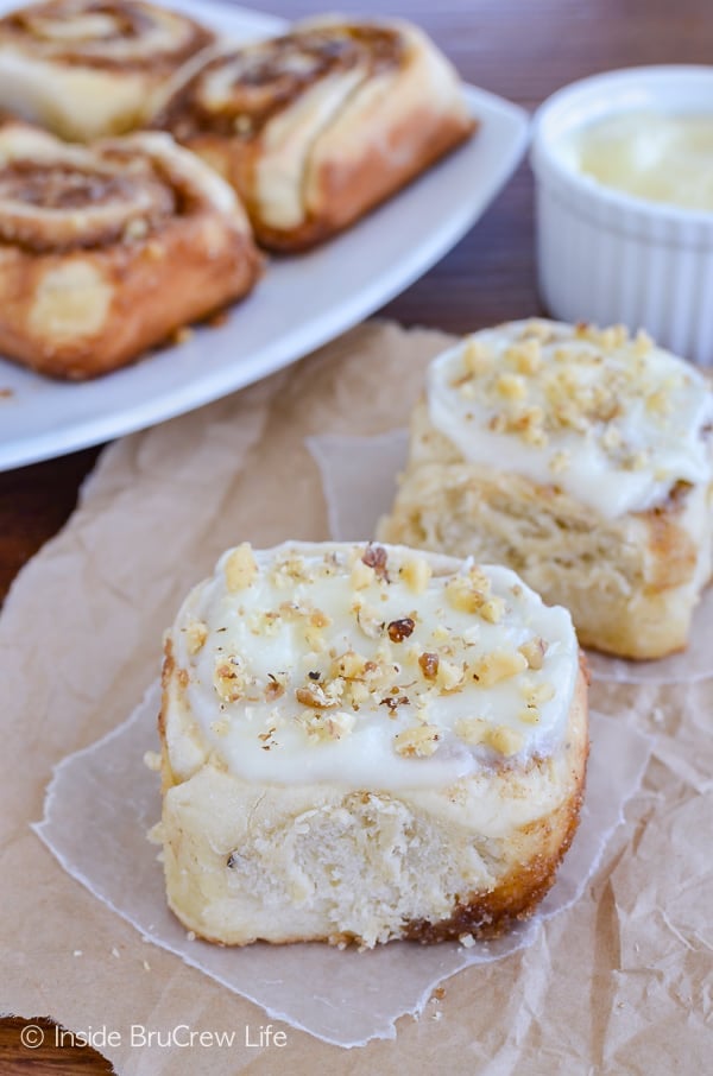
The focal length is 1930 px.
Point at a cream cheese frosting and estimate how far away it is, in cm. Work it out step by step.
Pixel: (367, 668)
Edge pixels: (175, 660), (578, 671)
Size in pixels = sqrt((578 - 175)^2 + (671 - 660)^2) = 403 px
Real size ≈ 6.9 cm
Depth = focal length * real size / size in pixels = 1930 * 6.9 / 403 = 33.0 cm
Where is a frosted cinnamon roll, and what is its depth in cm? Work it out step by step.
Pixel: (366, 746)
Edge pixels: (163, 785), (584, 707)
Size in pixels = sqrt((584 - 163)^2 + (785 - 707)^2) = 428 px
Real size ≈ 7.2 cm
Depth = focal length * real size / size in pixels = 1930 * 7.2 / 428 = 32.5 cm
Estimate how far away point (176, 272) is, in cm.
43.1
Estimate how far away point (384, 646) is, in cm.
33.0
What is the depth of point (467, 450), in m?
0.380
